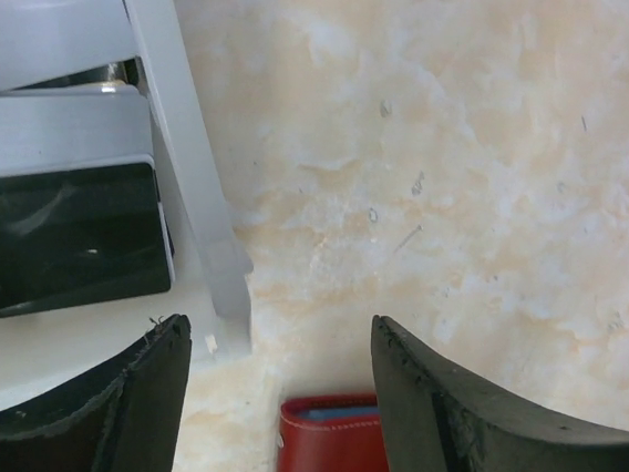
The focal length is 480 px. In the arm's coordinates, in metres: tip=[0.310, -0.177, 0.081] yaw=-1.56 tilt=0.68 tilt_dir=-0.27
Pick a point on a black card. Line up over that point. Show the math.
Black card: at (28, 238)
Where the gripper would land: (245, 276)
Gap right in the image ≈ -0.083 m
Gap up in the image ≈ 0.024 m
Image right, in the arm's axes = (cos(yaw), sin(yaw)) = (cos(-1.56), sin(-1.56)) = (0.011, -1.000)
Image up, in the arm's axes = (-sin(yaw), cos(yaw)) = (1.000, 0.011)
Move = gap right · image right + gap up · image up = -0.083 · (0.011, -1.000) + 0.024 · (1.000, 0.011) = (0.023, 0.083) m
Target = tip + move = (0.310, -0.177) + (0.023, 0.083) = (0.333, -0.094) m
Distance to move = √(0.023² + 0.083²) = 0.086 m
Already lined up (within 0.02 m)? 0.086 ≥ 0.02, so no
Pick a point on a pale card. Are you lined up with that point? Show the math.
Pale card: at (13, 133)
Where the gripper would land: (245, 276)
Gap right in the image ≈ -0.083 m
Gap up in the image ≈ 0.061 m
Image right, in the arm's axes = (cos(yaw), sin(yaw)) = (cos(-1.56), sin(-1.56)) = (0.011, -1.000)
Image up, in the arm's axes = (-sin(yaw), cos(yaw)) = (1.000, 0.011)
Move = gap right · image right + gap up · image up = -0.083 · (0.011, -1.000) + 0.061 · (1.000, 0.011) = (0.060, 0.084) m
Target = tip + move = (0.310, -0.177) + (0.060, 0.084) = (0.370, -0.093) m
Distance to move = √(0.060² + 0.084²) = 0.103 m
Lined up (within 0.02 m)? 0.103 ≥ 0.02, so no
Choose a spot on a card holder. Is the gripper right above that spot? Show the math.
Card holder: at (333, 460)
Where the gripper would land: (245, 276)
Gap right in the image ≈ 0.039 m
Gap up in the image ≈ -0.087 m
Image right, in the arm's axes = (cos(yaw), sin(yaw)) = (cos(-1.56), sin(-1.56)) = (0.011, -1.000)
Image up, in the arm's axes = (-sin(yaw), cos(yaw)) = (1.000, 0.011)
Move = gap right · image right + gap up · image up = 0.039 · (0.011, -1.000) + (-0.087) · (1.000, 0.011) = (-0.087, -0.040) m
Target = tip + move = (0.310, -0.177) + (-0.087, -0.040) = (0.223, -0.217) m
Distance to move = √((-0.087)² + (-0.040)²) = 0.096 m
Lined up (within 0.02 m)? 0.096 ≥ 0.02, so no
